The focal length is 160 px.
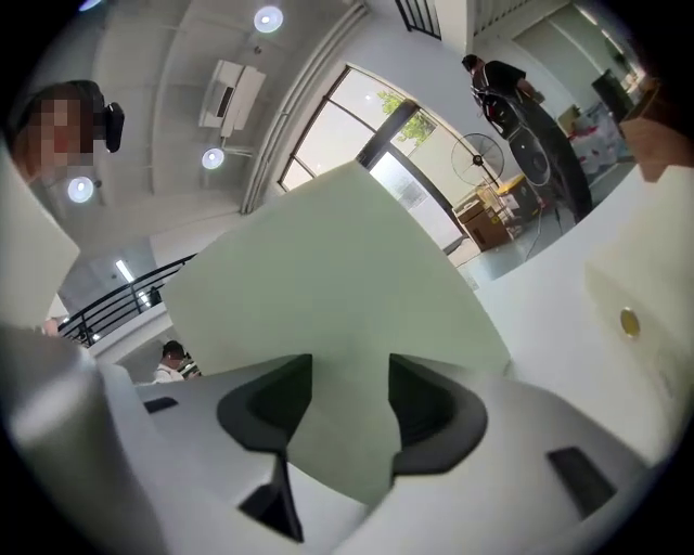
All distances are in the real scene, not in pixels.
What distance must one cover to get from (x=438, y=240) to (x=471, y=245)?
684 millimetres

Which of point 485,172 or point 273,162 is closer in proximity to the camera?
point 485,172

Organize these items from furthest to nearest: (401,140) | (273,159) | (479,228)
(273,159), (401,140), (479,228)

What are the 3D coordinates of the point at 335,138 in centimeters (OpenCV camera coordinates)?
(-25.4, -300.0, 304.7)

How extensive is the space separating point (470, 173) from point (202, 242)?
19.466 feet

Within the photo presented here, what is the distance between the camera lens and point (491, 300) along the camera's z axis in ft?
0.888

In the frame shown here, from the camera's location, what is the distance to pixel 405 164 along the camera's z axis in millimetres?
2668

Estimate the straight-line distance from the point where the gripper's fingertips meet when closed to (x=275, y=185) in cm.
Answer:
514.2

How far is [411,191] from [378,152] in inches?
39.83

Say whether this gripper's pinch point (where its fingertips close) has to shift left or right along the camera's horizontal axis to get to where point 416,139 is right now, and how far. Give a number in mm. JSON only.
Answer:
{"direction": "right", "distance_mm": 1284}

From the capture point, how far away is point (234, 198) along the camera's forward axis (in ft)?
14.473

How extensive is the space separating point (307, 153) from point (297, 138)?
509 millimetres

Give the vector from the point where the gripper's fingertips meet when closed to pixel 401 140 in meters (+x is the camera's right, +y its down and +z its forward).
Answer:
(1.037, -2.529, 2.382)

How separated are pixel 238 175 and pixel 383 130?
4.656 metres

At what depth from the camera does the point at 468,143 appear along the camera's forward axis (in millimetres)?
1805

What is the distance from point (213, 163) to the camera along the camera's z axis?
264.0 cm

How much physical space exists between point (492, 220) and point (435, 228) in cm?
123.1

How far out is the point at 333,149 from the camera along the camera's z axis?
318.5 centimetres

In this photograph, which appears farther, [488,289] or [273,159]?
[273,159]

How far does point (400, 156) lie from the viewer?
2.642m

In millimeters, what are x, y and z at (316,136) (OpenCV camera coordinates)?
(-747, -3294, 3239)

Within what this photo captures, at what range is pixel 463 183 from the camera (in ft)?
7.528

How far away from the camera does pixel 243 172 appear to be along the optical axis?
14.026 feet

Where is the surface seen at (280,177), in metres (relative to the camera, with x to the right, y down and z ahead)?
(-1.960, -2.789, 4.211)

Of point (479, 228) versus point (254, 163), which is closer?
point (479, 228)

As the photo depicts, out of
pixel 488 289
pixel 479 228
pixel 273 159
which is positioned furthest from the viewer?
pixel 273 159
